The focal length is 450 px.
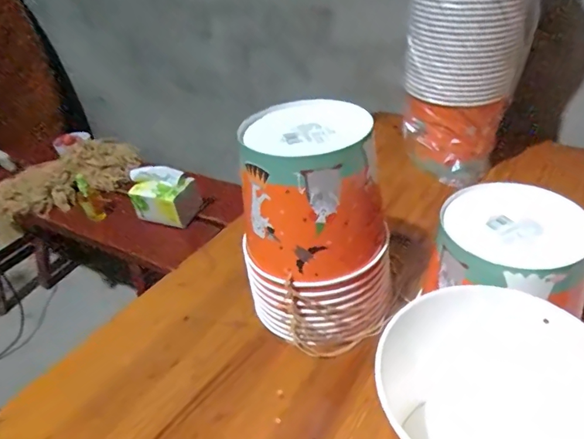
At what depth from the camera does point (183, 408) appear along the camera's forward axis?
1.512ft

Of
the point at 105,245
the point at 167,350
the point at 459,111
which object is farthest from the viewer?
the point at 105,245

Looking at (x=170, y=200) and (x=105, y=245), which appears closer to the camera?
(x=170, y=200)

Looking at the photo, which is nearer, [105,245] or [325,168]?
[325,168]

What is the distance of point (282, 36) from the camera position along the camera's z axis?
1.057 m

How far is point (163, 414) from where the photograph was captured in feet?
1.519

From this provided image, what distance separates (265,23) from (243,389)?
80.6cm

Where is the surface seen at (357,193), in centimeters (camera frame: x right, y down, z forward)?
(6.2, -2.4, 42.0)

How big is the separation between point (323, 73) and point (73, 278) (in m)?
1.178

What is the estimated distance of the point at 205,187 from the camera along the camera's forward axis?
3.478ft

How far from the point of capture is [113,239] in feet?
3.889

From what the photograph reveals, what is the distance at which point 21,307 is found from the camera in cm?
165.4

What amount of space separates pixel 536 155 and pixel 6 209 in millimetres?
1263

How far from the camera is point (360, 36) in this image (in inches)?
43.91

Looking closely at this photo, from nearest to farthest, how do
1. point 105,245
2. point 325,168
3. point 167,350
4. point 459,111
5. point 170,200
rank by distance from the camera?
point 325,168 → point 167,350 → point 459,111 → point 170,200 → point 105,245

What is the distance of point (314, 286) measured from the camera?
45.0 cm

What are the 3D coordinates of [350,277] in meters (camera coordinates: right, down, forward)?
(0.060, 0.059, 0.456)

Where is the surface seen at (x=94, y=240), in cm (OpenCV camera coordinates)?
(-51.7, 5.5, 120.9)

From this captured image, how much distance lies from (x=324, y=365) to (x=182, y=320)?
0.192 metres

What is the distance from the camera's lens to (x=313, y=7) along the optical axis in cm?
102.5

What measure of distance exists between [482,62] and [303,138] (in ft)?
1.161

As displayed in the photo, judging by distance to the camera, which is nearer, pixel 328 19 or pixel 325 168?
pixel 325 168

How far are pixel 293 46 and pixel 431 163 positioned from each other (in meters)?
0.545
